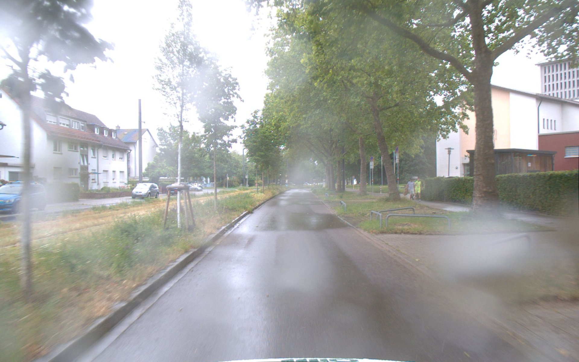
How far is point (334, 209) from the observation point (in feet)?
88.0

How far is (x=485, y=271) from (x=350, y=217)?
1409cm

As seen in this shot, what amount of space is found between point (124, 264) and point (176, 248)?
7.13 ft

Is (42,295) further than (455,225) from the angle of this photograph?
No

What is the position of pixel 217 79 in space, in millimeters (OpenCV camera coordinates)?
(-3041, -3725, 19377)

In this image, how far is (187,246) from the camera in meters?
9.92

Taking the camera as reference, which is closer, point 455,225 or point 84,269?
point 84,269

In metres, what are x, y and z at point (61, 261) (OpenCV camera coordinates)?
(-3.13, 1.07, 6.54)

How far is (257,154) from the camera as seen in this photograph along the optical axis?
4041cm

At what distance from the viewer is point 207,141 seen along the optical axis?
20.7m

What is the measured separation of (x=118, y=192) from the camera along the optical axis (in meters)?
55.0

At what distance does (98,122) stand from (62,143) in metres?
17.9

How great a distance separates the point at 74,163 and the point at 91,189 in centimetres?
508

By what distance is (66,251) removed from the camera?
798 centimetres

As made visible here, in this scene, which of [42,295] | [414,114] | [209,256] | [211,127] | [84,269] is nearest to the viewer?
[42,295]

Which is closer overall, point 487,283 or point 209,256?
point 487,283

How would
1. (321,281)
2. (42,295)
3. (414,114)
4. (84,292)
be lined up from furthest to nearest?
(414,114) > (321,281) > (84,292) > (42,295)

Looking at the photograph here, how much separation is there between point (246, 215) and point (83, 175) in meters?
41.9

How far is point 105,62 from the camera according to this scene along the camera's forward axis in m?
5.76

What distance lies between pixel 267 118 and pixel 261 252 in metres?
46.0

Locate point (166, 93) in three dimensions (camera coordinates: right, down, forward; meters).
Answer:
(-3.35, -2.11, 12.80)

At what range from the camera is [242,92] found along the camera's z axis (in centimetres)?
2020

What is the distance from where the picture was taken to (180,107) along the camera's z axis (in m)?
13.0
